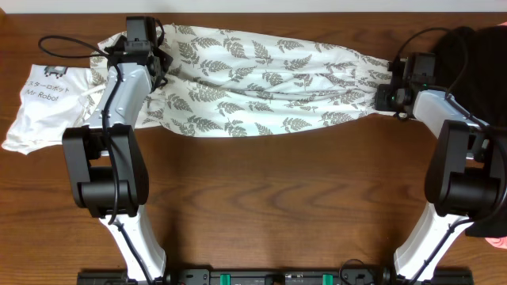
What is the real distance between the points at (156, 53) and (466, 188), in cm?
67.1
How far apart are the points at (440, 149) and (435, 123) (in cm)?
10.0
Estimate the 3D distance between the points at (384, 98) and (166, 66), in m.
0.53
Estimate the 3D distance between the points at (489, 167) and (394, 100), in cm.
33.7
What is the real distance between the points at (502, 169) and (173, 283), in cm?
60.3
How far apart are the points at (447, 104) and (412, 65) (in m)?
0.19
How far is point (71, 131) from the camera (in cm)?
50.2
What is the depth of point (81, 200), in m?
0.52
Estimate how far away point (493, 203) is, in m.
0.52
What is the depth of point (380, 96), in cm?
89.3
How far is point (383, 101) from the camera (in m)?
0.89
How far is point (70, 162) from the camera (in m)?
0.50
